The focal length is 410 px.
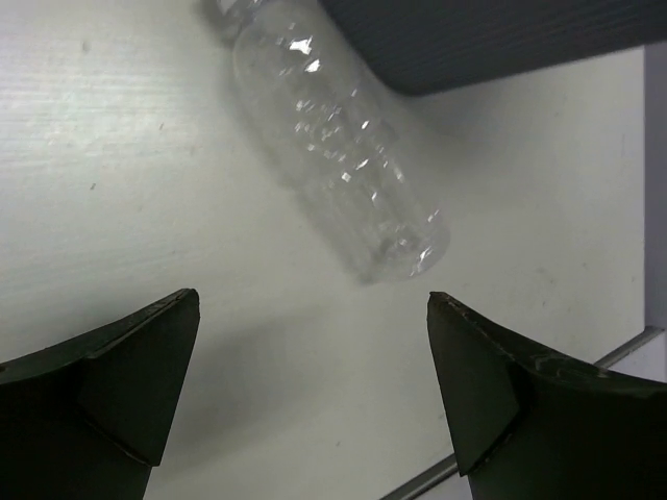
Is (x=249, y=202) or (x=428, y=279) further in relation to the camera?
(x=428, y=279)

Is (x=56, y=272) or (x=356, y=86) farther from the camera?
(x=356, y=86)

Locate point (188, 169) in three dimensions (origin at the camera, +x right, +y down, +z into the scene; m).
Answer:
(-0.080, -0.049, 0.238)

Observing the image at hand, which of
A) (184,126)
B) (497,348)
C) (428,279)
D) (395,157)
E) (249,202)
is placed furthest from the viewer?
(428,279)

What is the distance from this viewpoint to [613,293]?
20.07 inches

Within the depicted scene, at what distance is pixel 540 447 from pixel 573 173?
45.7 cm

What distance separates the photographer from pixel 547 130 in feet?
1.352

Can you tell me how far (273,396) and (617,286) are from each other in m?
0.472

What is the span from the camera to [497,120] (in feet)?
1.222

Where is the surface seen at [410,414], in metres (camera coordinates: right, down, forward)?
(0.072, 0.136, 0.347)

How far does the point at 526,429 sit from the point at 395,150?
0.265m

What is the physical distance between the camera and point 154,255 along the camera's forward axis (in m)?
0.232

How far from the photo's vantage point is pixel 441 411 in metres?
0.367

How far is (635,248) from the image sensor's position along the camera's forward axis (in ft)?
1.737

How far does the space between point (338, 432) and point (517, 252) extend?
24.5 centimetres

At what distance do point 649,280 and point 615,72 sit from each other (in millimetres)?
292

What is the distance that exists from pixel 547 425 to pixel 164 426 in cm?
10.3

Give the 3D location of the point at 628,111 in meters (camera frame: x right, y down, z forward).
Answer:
(0.370, -0.173, 0.493)

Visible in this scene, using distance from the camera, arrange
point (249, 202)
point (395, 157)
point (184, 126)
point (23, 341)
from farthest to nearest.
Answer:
point (395, 157) > point (249, 202) > point (184, 126) > point (23, 341)

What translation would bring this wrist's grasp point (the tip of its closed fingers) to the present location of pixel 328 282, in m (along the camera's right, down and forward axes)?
(0.008, 0.004, 0.145)

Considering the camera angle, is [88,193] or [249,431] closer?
[88,193]

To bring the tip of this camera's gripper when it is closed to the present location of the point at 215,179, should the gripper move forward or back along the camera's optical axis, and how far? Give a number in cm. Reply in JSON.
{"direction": "forward", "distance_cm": 9.7}

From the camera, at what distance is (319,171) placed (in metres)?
0.280

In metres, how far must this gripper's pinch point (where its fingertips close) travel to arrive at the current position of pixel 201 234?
0.121

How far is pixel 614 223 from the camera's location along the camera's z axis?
497mm

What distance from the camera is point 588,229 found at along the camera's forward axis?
0.467 m

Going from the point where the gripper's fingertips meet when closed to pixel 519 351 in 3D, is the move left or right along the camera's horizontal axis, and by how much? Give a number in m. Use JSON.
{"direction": "right", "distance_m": 0.047}
